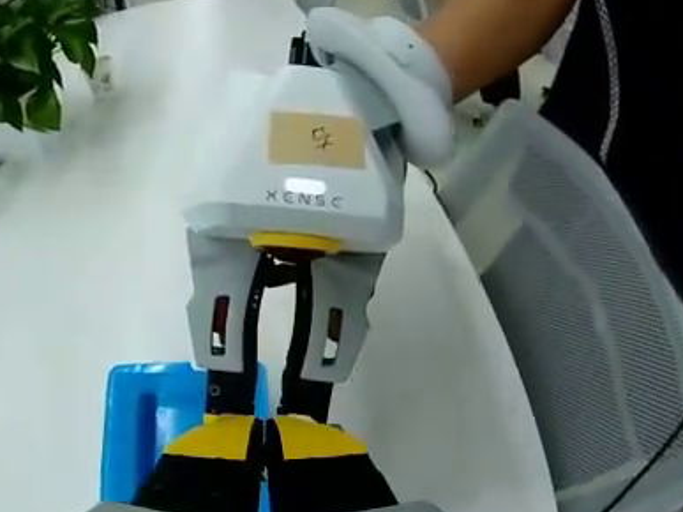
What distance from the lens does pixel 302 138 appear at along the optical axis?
0.302 ft

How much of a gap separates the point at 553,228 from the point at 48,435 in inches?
21.23

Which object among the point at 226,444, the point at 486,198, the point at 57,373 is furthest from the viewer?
the point at 486,198

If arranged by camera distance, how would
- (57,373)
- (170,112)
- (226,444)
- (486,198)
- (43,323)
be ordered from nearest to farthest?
(226,444) < (57,373) < (43,323) < (486,198) < (170,112)

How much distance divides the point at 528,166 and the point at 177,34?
983mm

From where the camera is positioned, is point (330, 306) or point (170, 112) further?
point (170, 112)

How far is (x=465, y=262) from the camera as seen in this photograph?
40.5cm

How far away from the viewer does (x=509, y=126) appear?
37.8cm

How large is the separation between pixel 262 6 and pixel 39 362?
127.0 cm

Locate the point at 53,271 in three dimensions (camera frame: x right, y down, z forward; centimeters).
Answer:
(-33.0, 2.0, 33.8)

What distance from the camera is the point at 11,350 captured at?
0.268 metres

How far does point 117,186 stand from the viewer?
0.435m

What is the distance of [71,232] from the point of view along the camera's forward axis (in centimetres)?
37.6

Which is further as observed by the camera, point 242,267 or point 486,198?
point 486,198

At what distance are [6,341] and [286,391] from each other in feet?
1.159

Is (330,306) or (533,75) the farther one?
(533,75)

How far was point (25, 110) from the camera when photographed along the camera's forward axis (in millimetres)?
362

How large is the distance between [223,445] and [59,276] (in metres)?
0.384

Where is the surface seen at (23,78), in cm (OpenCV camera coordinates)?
(-43.4, -26.0, 33.8)

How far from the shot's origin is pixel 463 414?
0.297 meters

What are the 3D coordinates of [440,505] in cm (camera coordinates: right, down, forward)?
(9.2, 19.8, 24.6)

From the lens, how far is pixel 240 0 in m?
1.127

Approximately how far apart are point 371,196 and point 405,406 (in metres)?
0.254
